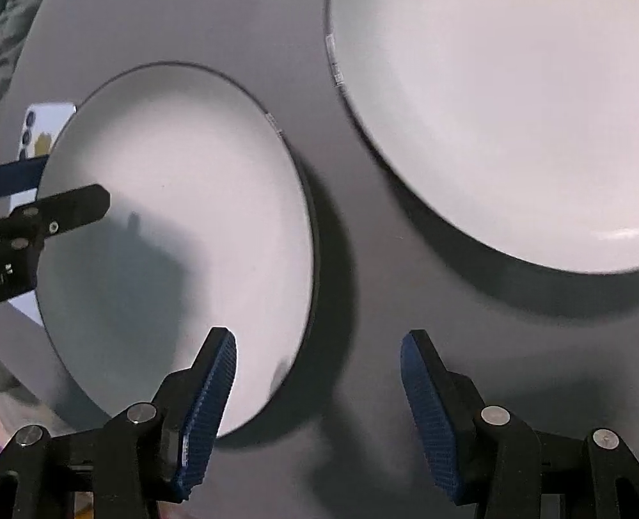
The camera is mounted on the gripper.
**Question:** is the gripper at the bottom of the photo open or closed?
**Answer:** it's open

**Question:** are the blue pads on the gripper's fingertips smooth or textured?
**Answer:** textured

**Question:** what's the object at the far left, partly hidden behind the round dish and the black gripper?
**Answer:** a white phone

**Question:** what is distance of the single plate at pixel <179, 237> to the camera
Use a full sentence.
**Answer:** From the lens, the single plate at pixel <179, 237> is about 18.5 cm away.

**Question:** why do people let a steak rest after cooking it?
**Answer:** resting helps the meat hold on to its juices when you cut it.

